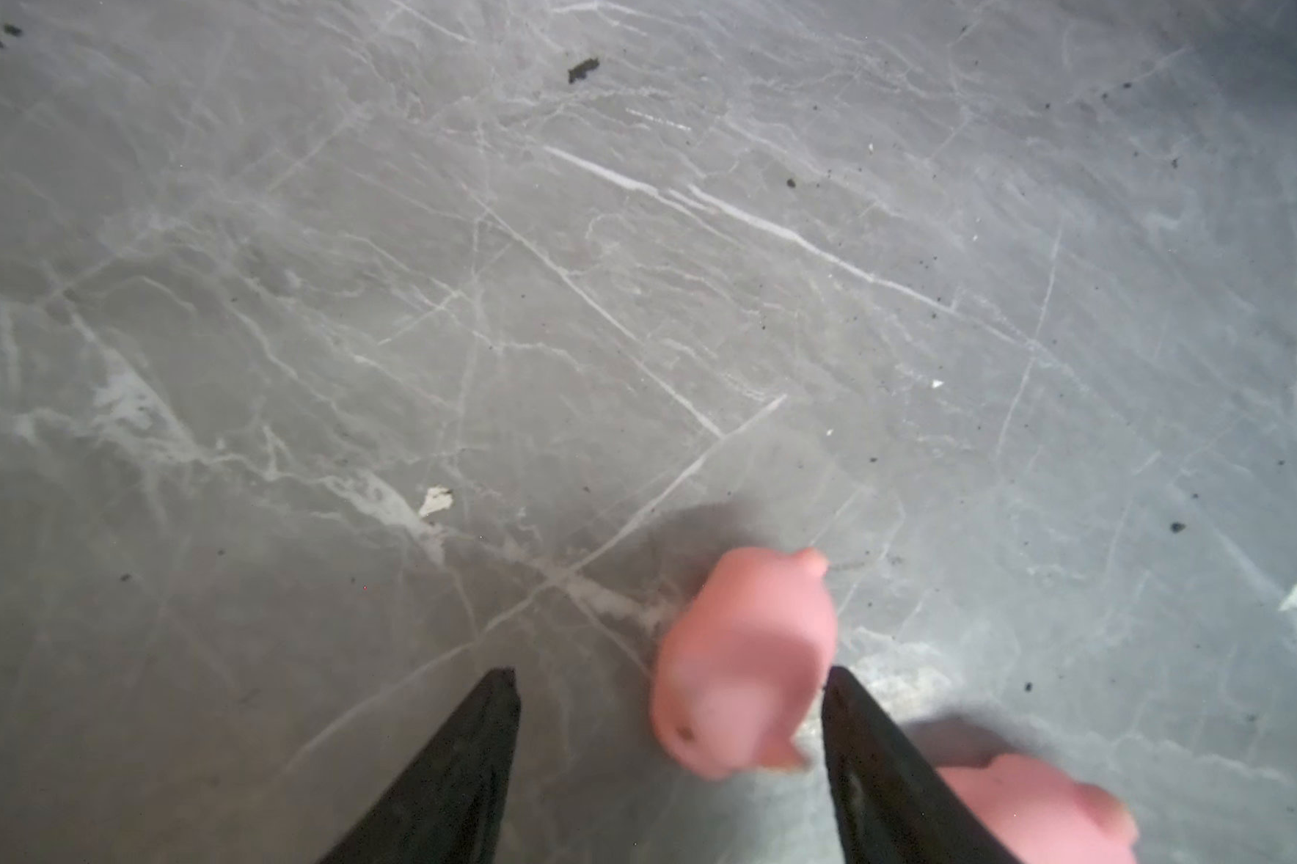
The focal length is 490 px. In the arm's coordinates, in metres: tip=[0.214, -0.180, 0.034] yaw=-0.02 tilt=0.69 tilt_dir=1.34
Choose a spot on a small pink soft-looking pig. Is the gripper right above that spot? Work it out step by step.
Small pink soft-looking pig: pixel (746, 654)
Where the gripper would land: (661, 694)
Error right in the image ~ 0.016 m
Error up in the image ~ 0.007 m
Image right, in the arm's axes = (cos(yaw), sin(yaw)) = (cos(-0.02), sin(-0.02)) = (1.000, -0.020)
Image up, in the arm's axes = (-sin(yaw), cos(yaw)) = (0.020, 1.000)
Move = error right * image right + error up * image up = 0.016 * (1.000, -0.020) + 0.007 * (0.020, 1.000) = (0.016, 0.007) m
Goal = tip + move = (0.214, -0.180) + (0.016, 0.007) = (0.230, -0.173) m
Distance to move = sqrt(0.016**2 + 0.007**2) = 0.017 m
Lined up (within 0.02 m)? 0.017 < 0.02, so yes
